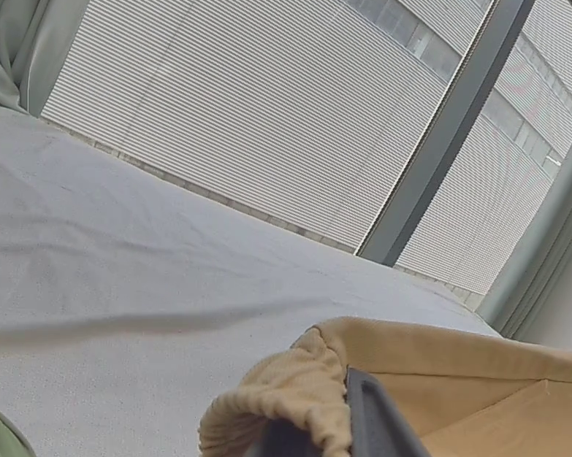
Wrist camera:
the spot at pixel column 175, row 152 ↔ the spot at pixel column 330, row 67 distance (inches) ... 22.9
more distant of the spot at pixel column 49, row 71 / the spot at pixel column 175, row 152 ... spot at pixel column 175, row 152
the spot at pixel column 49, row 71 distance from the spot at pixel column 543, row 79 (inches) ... 75.4
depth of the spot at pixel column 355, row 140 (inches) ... 53.0
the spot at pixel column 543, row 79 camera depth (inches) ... 55.5
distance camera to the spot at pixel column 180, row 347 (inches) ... 18.7
